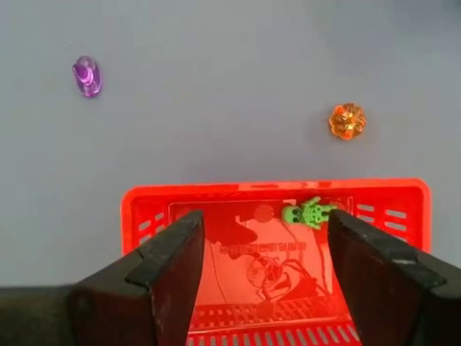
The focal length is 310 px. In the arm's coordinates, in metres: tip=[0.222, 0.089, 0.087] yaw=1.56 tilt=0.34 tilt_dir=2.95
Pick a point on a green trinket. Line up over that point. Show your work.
Green trinket: pixel (307, 213)
Spot straight below the gripper: (249, 199)
Gap right in the image ≈ 0.038 m
Gap up in the image ≈ -0.010 m
Image right, in the arm's axes = (cos(yaw), sin(yaw)) = (cos(1.56), sin(1.56)) = (0.011, 1.000)
Image up, in the arm's axes = (-sin(yaw), cos(yaw)) = (-1.000, 0.011)
Move = gap right · image right + gap up · image up = 0.038 · (0.011, 1.000) + (-0.010) · (-1.000, 0.011) = (0.010, 0.038) m
Goal = tip + move = (0.222, 0.089) + (0.010, 0.038) = (0.232, 0.127) m
Length of the move = √(0.010² + 0.038²) = 0.039 m
Lined up to begin with (within 0.02 m)? 0.039 ≥ 0.02, so no
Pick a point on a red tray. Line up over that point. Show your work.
Red tray: pixel (269, 192)
Spot straight below the gripper: (249, 199)
Gap right in the image ≈ 0.008 m
Gap up in the image ≈ 0.006 m
Image right, in the arm's axes = (cos(yaw), sin(yaw)) = (cos(1.56), sin(1.56)) = (0.011, 1.000)
Image up, in the arm's axes = (-sin(yaw), cos(yaw)) = (-1.000, 0.011)
Move = gap right · image right + gap up · image up = 0.008 · (0.011, 1.000) + 0.006 · (-1.000, 0.011) = (-0.006, 0.008) m
Goal = tip + move = (0.222, 0.089) + (-0.006, 0.008) = (0.216, 0.097) m
Length of the move = √((-0.006)² + 0.008²) = 0.010 m
Lined up to begin with (within 0.02 m)? 0.010 < 0.02, so yes
